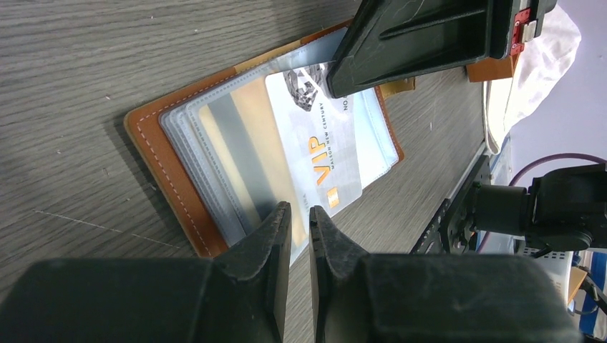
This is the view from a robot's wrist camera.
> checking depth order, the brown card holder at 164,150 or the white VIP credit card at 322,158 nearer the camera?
Pretty sure it's the brown card holder.
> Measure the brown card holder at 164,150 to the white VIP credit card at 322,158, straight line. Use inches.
Approximately 3.3 in.
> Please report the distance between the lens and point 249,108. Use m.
Roughly 0.132 m from the viewpoint.
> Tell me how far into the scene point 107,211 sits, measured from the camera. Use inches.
Approximately 4.3 in.
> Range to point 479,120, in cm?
Depth: 46.0 cm.
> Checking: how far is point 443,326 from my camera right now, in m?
About 0.030 m from the camera.
